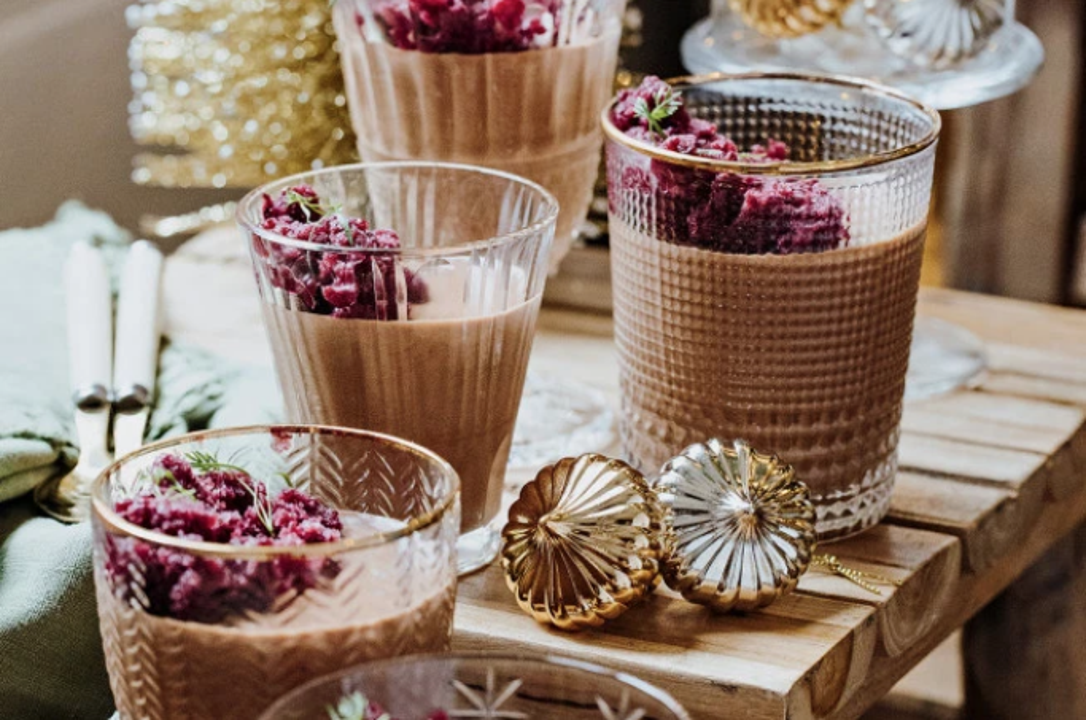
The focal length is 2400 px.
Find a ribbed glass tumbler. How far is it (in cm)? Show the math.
Location: (776, 280)
Opposite edges: (779, 77), (821, 538)
Size in pixels = √((821 - 779)² + (538 - 77)²) = 463 px
True size ≈ 11.5 cm
Distance = focal length · true size / size in pixels = 2400 · 11.5 / 463 = 59.6 cm
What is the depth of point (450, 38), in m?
0.636
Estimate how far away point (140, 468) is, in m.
0.514
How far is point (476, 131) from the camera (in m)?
0.654
